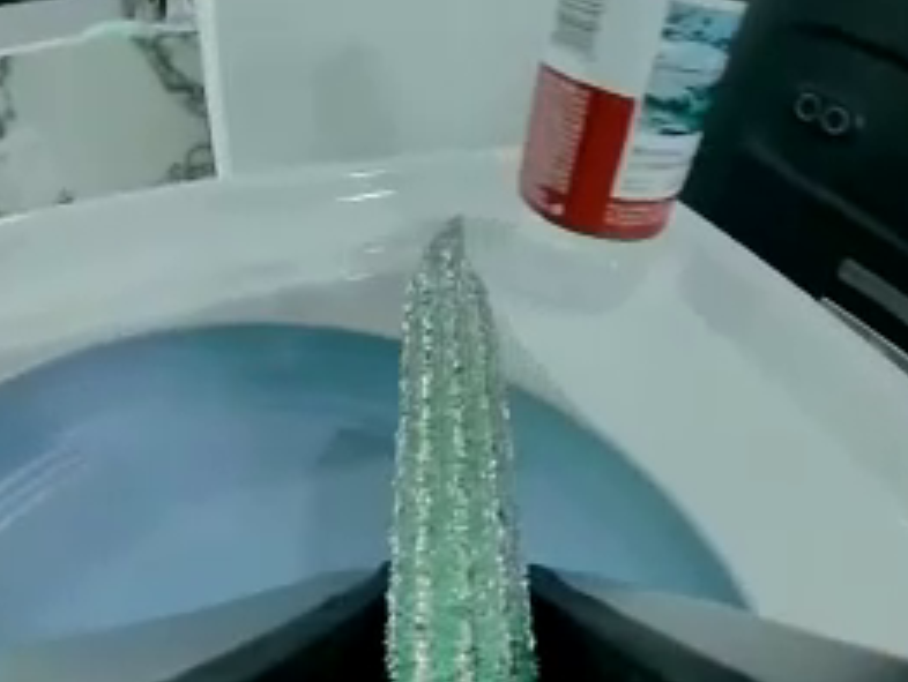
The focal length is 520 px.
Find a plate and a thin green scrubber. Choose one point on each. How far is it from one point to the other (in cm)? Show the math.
Plate: pixel (147, 458), depth: about 14.5 cm
Thin green scrubber: pixel (466, 534), depth: about 8.3 cm
Offset in the image plane: about 9.9 cm
Depth offset = 14.5 - 8.3 = 6.2 cm
Straight-line distance = sqrt(offset in the image plane^2 + depth offset^2) = sqrt(9.9^2 + 6.2^2) = 11.7 cm
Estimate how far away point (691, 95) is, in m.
0.154
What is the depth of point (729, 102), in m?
0.421
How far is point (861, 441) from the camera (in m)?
0.157
